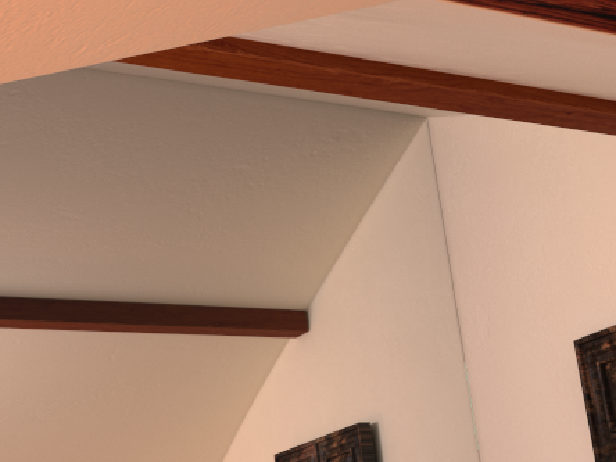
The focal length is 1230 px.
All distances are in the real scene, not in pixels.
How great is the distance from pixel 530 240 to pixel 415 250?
1.37ft

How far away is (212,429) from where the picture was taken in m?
3.21

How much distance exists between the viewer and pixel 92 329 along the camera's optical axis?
3.16m

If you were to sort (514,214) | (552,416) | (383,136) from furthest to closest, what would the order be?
1. (383,136)
2. (514,214)
3. (552,416)

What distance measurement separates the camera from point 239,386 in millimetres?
3290

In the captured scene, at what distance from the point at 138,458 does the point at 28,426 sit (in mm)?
287

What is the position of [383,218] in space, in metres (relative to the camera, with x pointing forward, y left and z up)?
(3.74, -0.23, 0.04)

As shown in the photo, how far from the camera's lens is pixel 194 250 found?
133 inches

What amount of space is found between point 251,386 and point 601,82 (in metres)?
1.32

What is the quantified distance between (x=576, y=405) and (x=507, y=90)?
959 mm

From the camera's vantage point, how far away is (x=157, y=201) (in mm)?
3394

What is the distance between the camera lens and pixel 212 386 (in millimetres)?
3253

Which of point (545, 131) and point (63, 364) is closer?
point (63, 364)

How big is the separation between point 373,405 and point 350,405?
8cm

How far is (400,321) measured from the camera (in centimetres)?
362

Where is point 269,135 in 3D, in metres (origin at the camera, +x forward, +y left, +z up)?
(3.67, 0.11, 0.28)

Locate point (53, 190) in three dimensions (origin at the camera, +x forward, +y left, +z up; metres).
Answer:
(3.26, 0.67, 0.10)

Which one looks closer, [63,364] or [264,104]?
[63,364]

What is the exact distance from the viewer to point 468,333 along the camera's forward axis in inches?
145

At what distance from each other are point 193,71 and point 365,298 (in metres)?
1.30

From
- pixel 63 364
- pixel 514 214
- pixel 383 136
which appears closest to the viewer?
pixel 63 364

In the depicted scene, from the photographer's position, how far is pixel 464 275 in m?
3.73
